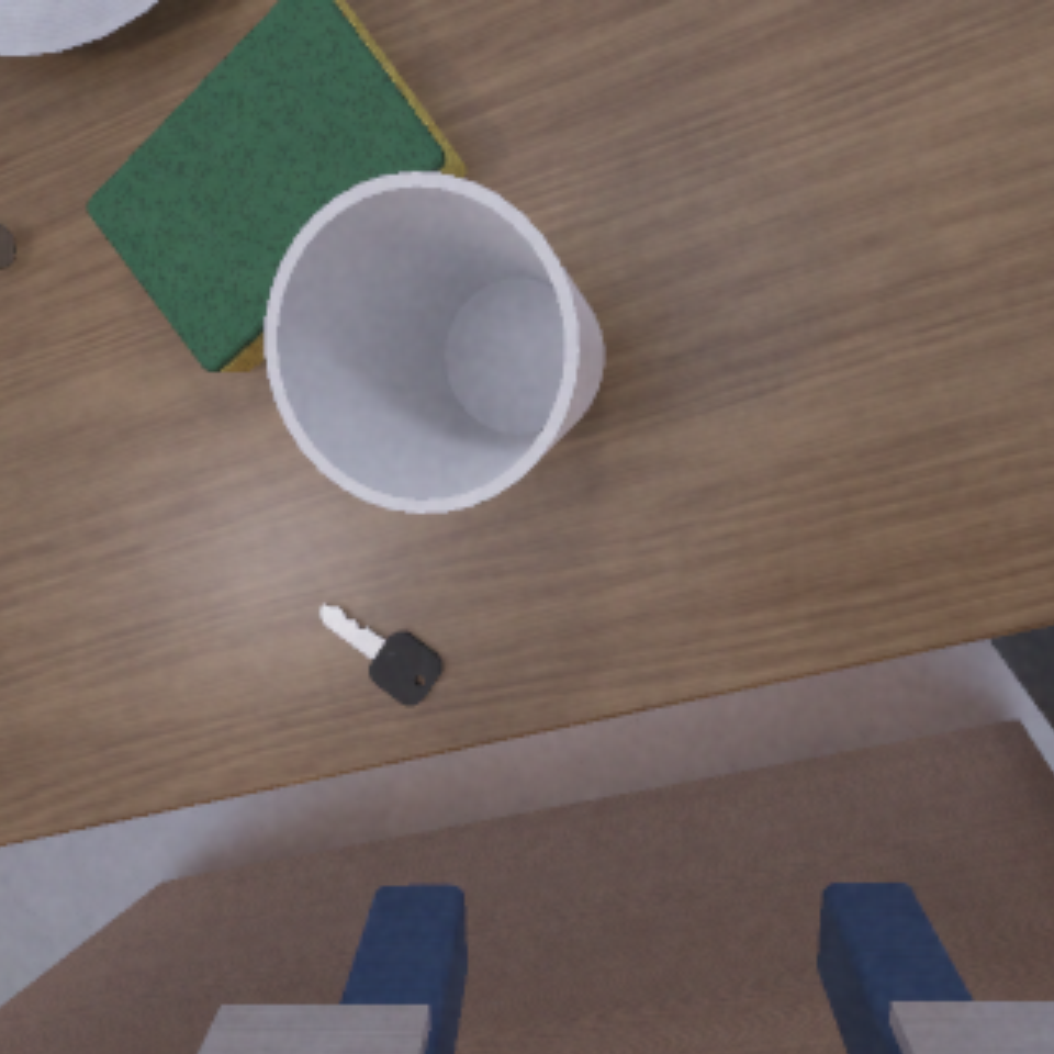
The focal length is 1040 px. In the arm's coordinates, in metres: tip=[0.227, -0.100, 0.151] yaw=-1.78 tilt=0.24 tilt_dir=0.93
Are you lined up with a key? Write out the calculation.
Key: at (390, 657)
Spot straight below the gripper: (734, 616)
Offset right in the picture ~ -0.113 m
Offset up in the picture ~ -0.019 m
Picture right, in the arm's axes = (cos(yaw), sin(yaw)) = (cos(-1.78), sin(-1.78)) = (-0.208, -0.978)
Picture up, in the arm's axes = (-sin(yaw), cos(yaw)) = (0.978, -0.208)
Move = offset right * picture right + offset up * picture up = -0.113 * (-0.208, -0.978) + (-0.019) * (0.978, -0.208) = (0.005, 0.114) m
Target = tip + move = (0.227, -0.100) + (0.005, 0.114) = (0.232, 0.014) m
Distance to move = sqrt(0.005**2 + 0.114**2) = 0.114 m
Lined up (within 0.02 m)? 0.114 >= 0.02, so no
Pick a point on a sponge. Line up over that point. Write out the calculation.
Sponge: at (261, 172)
Spot straight below the gripper: (734, 616)
Offset right in the picture ~ -0.137 m
Offset up in the picture ~ 0.129 m
Picture right, in the arm's axes = (cos(yaw), sin(yaw)) = (cos(-1.78), sin(-1.78)) = (-0.208, -0.978)
Picture up, in the arm's axes = (-sin(yaw), cos(yaw)) = (0.978, -0.208)
Move = offset right * picture right + offset up * picture up = -0.137 * (-0.208, -0.978) + 0.129 * (0.978, -0.208) = (0.155, 0.107) m
Target = tip + move = (0.227, -0.100) + (0.155, 0.107) = (0.382, 0.007) m
Distance to move = sqrt(0.155**2 + 0.107**2) = 0.188 m
Lined up before moving (within 0.02 m)? 0.188 >= 0.02, so no
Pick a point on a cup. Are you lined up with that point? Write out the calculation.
Cup: at (426, 344)
Spot straight below the gripper: (734, 616)
Offset right in the picture ~ -0.091 m
Offset up in the picture ~ 0.081 m
Picture right, in the arm's axes = (cos(yaw), sin(yaw)) = (cos(-1.78), sin(-1.78)) = (-0.208, -0.978)
Picture up, in the arm's axes = (-sin(yaw), cos(yaw)) = (0.978, -0.208)
Move = offset right * picture right + offset up * picture up = -0.091 * (-0.208, -0.978) + 0.081 * (0.978, -0.208) = (0.098, 0.072) m
Target = tip + move = (0.227, -0.100) + (0.098, 0.072) = (0.325, -0.028) m
Distance to move = sqrt(0.098**2 + 0.072**2) = 0.122 m
Lined up (within 0.02 m)? 0.122 >= 0.02, so no
